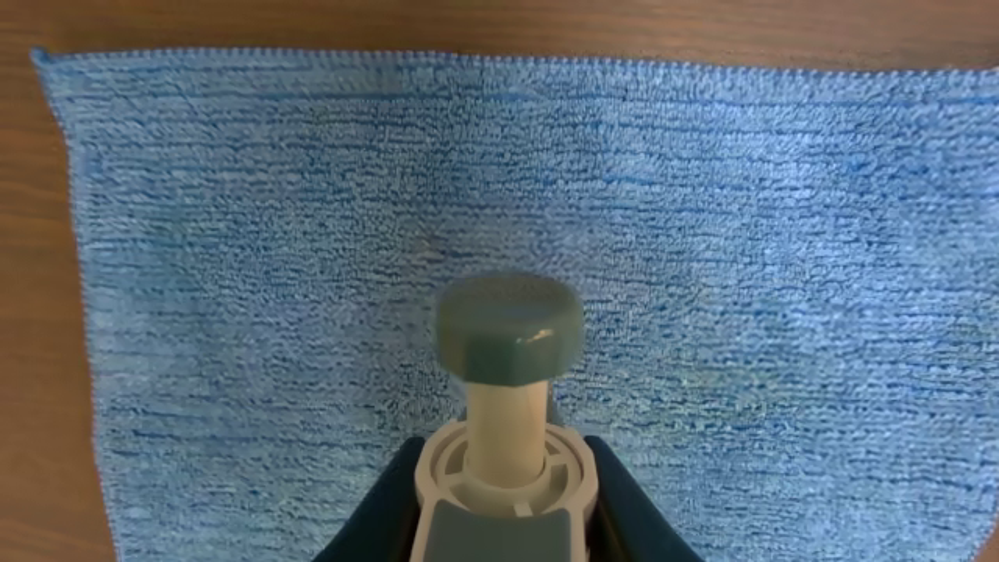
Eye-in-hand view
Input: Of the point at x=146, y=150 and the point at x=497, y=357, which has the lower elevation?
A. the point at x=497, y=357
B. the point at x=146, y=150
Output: B
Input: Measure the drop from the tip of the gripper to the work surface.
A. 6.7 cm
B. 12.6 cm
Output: A
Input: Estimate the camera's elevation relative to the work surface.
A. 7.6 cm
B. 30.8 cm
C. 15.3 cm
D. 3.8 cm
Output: C
